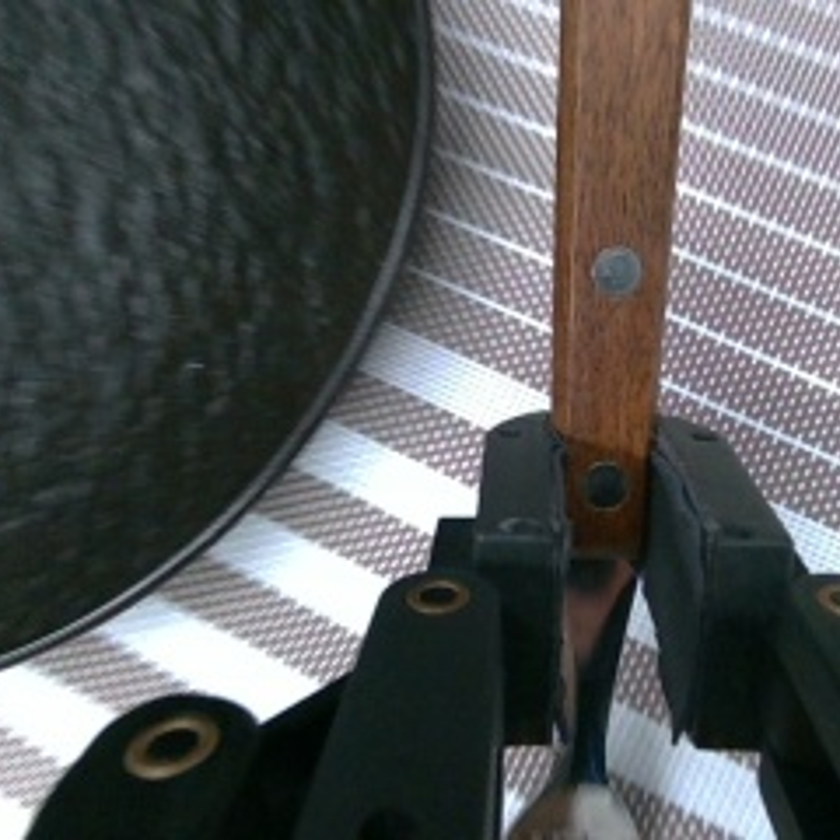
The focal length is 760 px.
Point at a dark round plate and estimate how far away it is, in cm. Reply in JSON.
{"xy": [99, 183], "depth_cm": 15.9}
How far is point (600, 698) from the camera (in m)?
0.092
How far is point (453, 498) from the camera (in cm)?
15.0
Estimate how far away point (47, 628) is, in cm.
12.7
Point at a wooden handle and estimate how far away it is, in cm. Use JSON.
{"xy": [624, 36], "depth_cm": 7.4}
